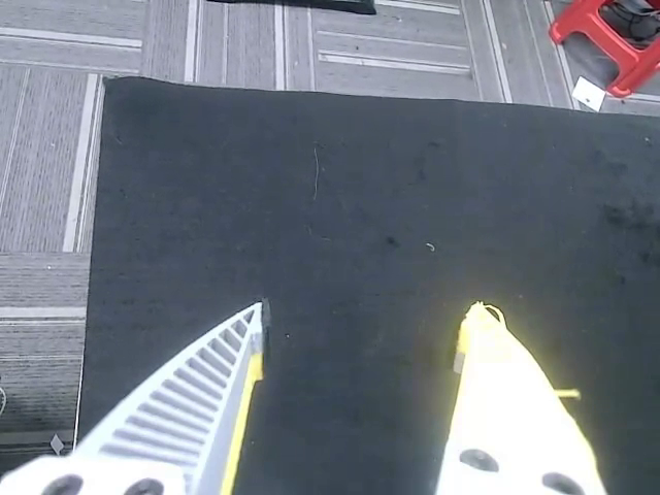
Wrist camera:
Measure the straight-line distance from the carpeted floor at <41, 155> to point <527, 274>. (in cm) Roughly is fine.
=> 37 centimeters
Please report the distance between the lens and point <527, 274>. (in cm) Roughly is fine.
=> 37 centimeters
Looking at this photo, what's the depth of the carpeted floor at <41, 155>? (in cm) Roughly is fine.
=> 34 centimeters
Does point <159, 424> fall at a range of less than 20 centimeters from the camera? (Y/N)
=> Y
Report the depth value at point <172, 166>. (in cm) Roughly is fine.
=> 35 centimeters
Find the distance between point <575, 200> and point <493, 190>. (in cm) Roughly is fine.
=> 7 centimeters
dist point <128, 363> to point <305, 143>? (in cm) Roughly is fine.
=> 21 centimeters
